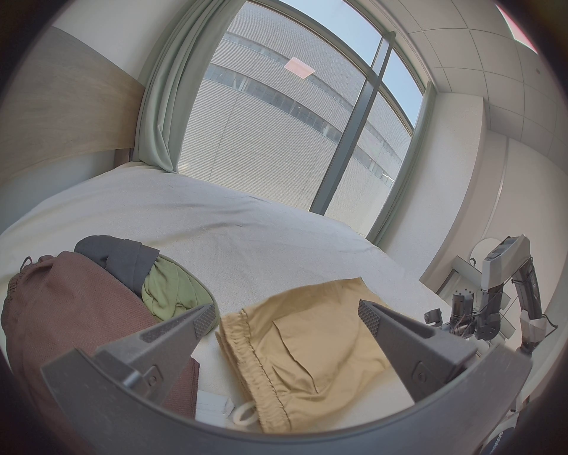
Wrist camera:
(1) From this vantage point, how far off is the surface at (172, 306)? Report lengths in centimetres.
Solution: Approximately 16.6 centimetres.
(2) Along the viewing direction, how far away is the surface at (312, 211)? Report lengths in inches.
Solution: Approximately 59.4 inches.
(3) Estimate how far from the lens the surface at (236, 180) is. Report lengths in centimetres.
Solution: Approximately 113.2 centimetres.
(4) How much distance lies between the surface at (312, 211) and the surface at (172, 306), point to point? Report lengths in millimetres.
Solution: Approximately 1440 millimetres.
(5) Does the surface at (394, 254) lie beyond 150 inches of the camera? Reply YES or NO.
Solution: NO.
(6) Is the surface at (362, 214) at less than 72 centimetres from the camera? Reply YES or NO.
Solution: NO.
